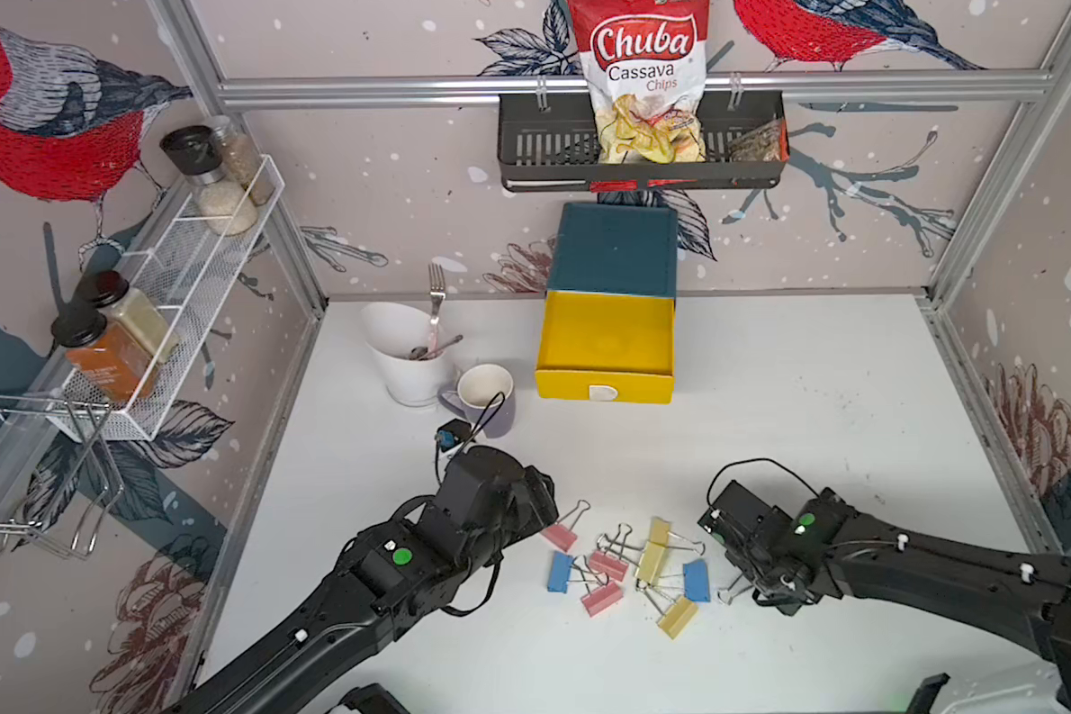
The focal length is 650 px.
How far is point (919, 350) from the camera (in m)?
1.15
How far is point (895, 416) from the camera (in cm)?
107.1
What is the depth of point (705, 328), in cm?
119.6
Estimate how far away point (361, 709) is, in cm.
65.1
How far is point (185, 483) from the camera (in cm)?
90.1
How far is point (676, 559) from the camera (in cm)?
90.6
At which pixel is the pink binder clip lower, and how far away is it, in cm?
(594, 601), 86.2 cm
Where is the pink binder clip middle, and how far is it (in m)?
(609, 562), 0.900 m
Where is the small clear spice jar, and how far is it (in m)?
(244, 166), 0.869 m
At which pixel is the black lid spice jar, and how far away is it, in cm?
(225, 206), 84.2 cm
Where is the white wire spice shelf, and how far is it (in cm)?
(195, 243), 86.5 cm
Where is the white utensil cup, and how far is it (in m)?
(398, 336), 1.053 m
